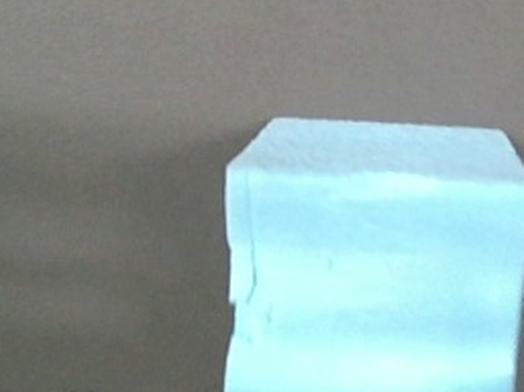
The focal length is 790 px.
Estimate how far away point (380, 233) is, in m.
0.148
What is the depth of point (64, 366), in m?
0.214
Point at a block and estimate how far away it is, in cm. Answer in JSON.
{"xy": [382, 235], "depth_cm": 14.8}
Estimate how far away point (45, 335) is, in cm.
21.2
